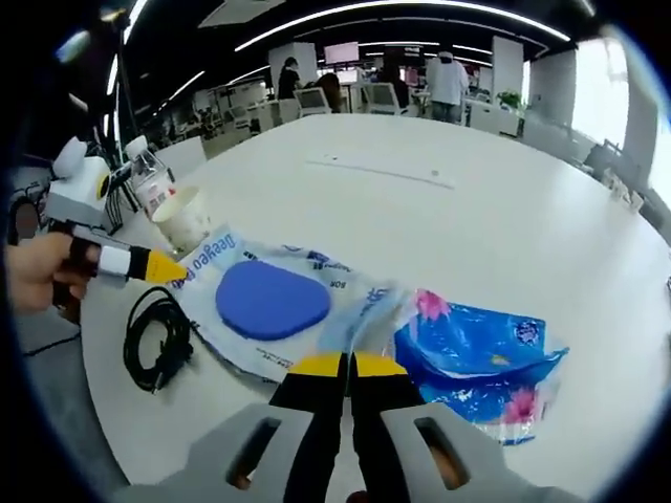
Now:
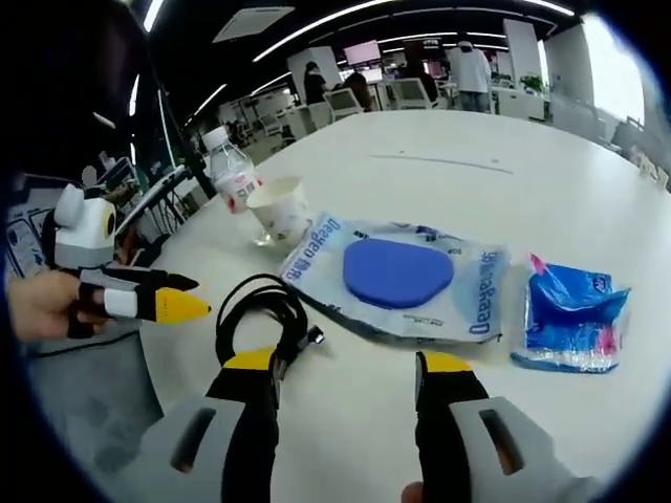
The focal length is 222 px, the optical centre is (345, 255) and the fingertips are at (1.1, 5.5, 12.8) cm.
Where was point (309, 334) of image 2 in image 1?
[188, 347]
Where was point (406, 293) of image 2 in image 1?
[266, 325]
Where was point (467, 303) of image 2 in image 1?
[332, 347]
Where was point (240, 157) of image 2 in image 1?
[155, 167]
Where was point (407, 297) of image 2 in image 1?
[265, 328]
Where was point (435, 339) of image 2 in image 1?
[274, 381]
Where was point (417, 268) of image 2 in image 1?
[289, 299]
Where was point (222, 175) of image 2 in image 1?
[140, 184]
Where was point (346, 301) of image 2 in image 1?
[210, 320]
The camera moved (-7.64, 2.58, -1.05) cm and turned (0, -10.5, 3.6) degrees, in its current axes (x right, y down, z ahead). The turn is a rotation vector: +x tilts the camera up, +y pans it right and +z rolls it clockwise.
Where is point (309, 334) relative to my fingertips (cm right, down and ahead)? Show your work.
Match in image 1: (188, 347)
Lens distortion: too large to triangulate
Depth ≈ 17.1 cm
Right of the camera ≈ -3.0 cm
Down from the camera ≈ 6.5 cm
Offset = (right, down, depth) - fingertips = (-3.0, 6.5, 17.1) - (1.1, 5.5, 12.8) = (-4.1, 1.0, 4.3) cm
Is that point where the fingertips would close? no
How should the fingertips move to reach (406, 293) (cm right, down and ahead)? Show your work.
Match in image 1: (266, 325)
Lens distortion: too large to triangulate
Depth ≈ 17.5 cm
Right of the camera ≈ 5.0 cm
Down from the camera ≈ 3.2 cm
Offset = (right, down, depth) - fingertips = (5.0, 3.2, 17.5) - (1.1, 5.5, 12.8) = (3.9, -2.3, 4.7) cm
Is that point where the fingertips would close? no
